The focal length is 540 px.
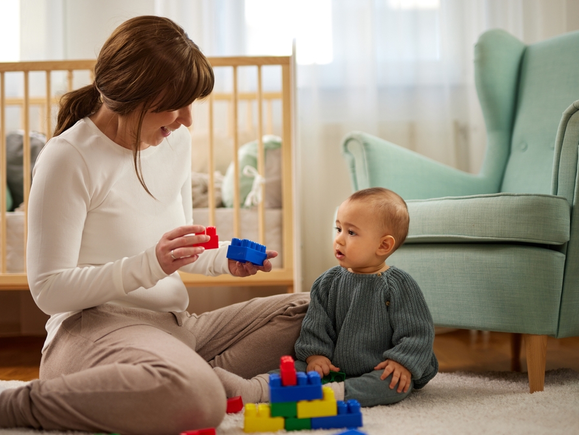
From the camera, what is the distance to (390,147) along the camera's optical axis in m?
1.57

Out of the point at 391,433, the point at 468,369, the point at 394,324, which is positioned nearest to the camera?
the point at 391,433

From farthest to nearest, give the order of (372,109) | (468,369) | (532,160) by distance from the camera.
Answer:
(372,109) → (532,160) → (468,369)

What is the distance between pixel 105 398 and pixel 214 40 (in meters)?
1.84

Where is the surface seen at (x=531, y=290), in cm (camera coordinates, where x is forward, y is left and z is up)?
(110, -49, -15)

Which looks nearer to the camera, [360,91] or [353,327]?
[353,327]

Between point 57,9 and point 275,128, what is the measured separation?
42.4 inches

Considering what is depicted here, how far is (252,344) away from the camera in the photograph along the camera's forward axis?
3.52 ft

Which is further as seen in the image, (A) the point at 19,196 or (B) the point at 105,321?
(A) the point at 19,196

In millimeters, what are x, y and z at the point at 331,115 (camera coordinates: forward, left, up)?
(2331, -182, 439)

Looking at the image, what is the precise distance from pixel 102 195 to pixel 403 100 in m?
1.65

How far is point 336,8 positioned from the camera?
230cm

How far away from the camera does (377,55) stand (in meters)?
2.31

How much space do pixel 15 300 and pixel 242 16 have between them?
149cm

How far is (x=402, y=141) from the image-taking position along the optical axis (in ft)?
7.59

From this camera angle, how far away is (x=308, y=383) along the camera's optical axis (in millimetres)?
838

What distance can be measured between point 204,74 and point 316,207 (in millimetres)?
1409

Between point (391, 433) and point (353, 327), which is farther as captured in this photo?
point (353, 327)

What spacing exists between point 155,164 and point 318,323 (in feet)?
1.47

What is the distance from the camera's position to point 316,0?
2295 millimetres

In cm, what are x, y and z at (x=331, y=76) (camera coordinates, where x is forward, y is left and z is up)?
(232, -18, 60)

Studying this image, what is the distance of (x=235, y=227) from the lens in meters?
1.76

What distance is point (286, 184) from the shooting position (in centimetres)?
178
